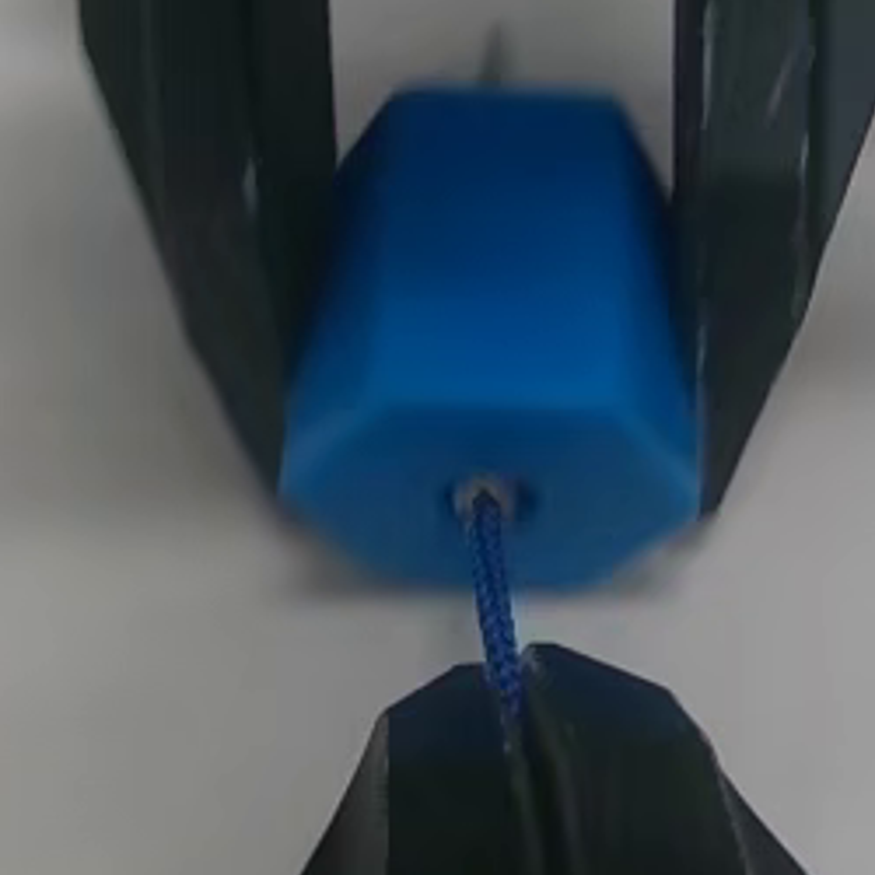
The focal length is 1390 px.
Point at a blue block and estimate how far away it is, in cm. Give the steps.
Pixel: (495, 334)
Opposite edges: (313, 332), (674, 342)
Span in the image = sqrt((674 - 313)**2 + (342 - 332)**2) = 361 px
Actual span ~ 2.6 cm
Depth = focal length * actual span / span in the image = 1390 * 2.6 / 361 = 10.0 cm
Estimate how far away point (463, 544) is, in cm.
10.7
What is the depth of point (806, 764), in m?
0.108
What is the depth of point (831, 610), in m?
0.113
